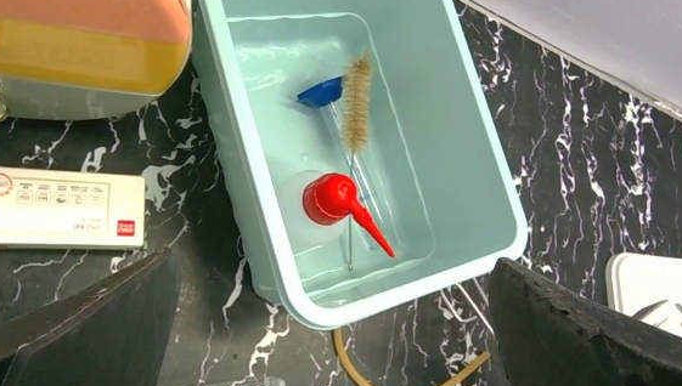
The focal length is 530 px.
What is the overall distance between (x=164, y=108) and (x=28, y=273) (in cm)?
17.5

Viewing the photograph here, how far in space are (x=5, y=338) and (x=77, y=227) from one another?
32.6 centimetres

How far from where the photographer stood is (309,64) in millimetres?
536

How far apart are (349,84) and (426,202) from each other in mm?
133

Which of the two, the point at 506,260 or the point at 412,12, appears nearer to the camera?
the point at 506,260

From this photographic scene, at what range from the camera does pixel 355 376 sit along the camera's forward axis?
0.48 meters

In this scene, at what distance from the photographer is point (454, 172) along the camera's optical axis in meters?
0.47

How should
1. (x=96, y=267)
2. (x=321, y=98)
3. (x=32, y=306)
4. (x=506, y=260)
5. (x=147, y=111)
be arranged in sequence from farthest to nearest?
(x=321, y=98)
(x=147, y=111)
(x=96, y=267)
(x=32, y=306)
(x=506, y=260)

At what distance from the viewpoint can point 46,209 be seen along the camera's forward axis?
1.233 ft

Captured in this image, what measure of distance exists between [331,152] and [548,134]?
318 mm

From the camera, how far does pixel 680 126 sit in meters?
0.81

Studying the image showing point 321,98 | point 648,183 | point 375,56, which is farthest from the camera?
point 648,183

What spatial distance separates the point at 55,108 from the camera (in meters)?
0.38

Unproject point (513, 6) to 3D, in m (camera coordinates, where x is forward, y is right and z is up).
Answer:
(0.685, 0.225, 0.242)

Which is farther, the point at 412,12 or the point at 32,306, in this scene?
the point at 412,12

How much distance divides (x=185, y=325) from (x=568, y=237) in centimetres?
46.5

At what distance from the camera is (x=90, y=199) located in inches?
15.35

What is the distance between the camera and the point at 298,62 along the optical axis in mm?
531

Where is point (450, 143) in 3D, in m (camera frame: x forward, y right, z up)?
(0.466, 0.097, 0.043)

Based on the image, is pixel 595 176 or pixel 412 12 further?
pixel 595 176

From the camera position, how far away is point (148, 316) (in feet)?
0.41

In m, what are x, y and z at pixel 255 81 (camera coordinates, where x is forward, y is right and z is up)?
(0.506, -0.081, 0.106)

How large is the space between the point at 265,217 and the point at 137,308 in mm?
211
